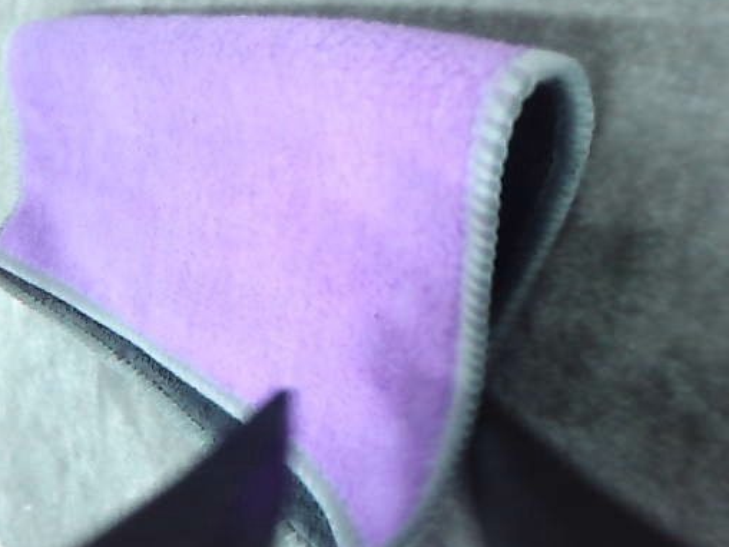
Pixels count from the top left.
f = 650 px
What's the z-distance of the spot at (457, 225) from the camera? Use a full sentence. Seen from the camera, the spot at (457, 225) lies at a depth of 10.3 cm.
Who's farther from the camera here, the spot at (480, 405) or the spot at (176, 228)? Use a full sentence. Between the spot at (176, 228) and the spot at (480, 405), the one that lies farther from the camera is the spot at (176, 228).
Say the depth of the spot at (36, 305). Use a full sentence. The estimated depth of the spot at (36, 305) from the camera is 25.4 cm.
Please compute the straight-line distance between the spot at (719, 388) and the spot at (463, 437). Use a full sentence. A straight line from the spot at (719, 388) to the spot at (463, 437) would be 4.0 cm long.
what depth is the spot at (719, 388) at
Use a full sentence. The range from the camera to the spot at (719, 388) is 9.9 cm.
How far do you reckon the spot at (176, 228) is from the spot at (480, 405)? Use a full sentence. In the real scene, the spot at (176, 228) and the spot at (480, 405) are separated by 11.3 cm, point to point.
